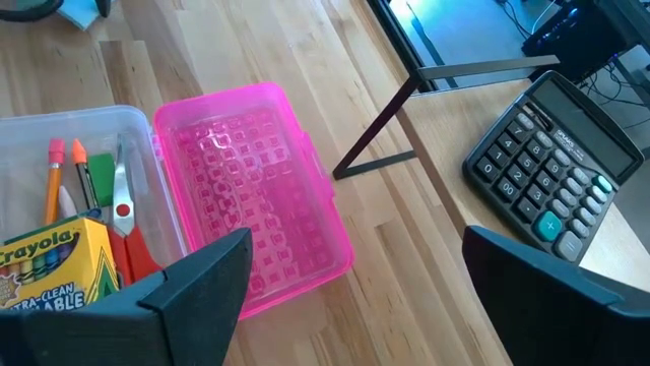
Question: In the camera image, with column numbers increasing leftward, does the red-handled scissors seen at (136, 265) have a smaller or larger column number than the gripper?
Answer: larger

Question: In a left-to-right mirrored copy of this picture, which half holds the part of the yellow-green crayon box seen at (77, 283): right or left?
Answer: right

